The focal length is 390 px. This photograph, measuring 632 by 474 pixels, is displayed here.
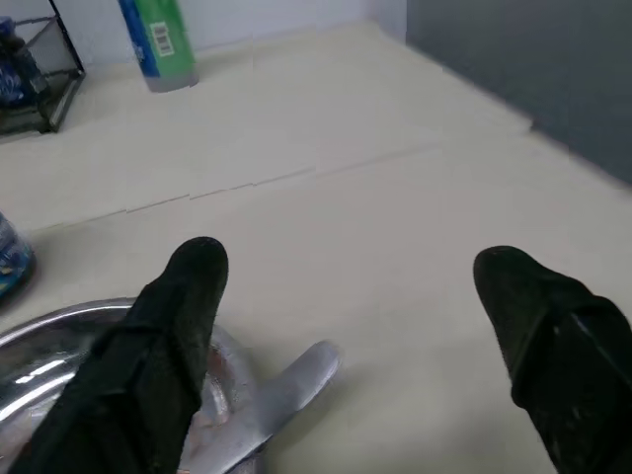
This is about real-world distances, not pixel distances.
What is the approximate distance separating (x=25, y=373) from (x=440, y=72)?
0.428 metres

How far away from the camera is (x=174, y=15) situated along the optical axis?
1.295 feet

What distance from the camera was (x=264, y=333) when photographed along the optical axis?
0.572ft

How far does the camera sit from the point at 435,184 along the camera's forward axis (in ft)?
0.844

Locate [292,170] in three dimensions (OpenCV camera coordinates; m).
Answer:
(-0.014, -0.048, 0.289)

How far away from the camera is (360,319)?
0.579 feet

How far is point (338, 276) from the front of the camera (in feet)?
0.660

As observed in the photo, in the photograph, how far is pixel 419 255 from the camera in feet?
0.679

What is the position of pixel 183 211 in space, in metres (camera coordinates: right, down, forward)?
(-0.087, -0.016, 0.262)

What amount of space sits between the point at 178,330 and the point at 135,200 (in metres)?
0.236

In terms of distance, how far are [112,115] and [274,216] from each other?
27.5cm

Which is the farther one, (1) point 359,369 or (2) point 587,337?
(1) point 359,369

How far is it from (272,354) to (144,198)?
17.1cm

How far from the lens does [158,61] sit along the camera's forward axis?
1.336 ft

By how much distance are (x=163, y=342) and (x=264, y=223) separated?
180 millimetres

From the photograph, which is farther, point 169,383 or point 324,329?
point 324,329

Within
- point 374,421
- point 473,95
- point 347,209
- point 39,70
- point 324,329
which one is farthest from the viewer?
point 39,70

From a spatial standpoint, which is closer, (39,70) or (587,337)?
(587,337)

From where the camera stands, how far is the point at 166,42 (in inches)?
15.79

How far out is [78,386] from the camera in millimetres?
58

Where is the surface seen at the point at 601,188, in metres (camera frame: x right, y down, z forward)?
(0.178, -0.029, 0.236)

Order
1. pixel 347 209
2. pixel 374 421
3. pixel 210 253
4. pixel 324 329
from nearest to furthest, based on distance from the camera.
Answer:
1. pixel 210 253
2. pixel 374 421
3. pixel 324 329
4. pixel 347 209

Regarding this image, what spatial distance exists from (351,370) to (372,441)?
0.028 meters
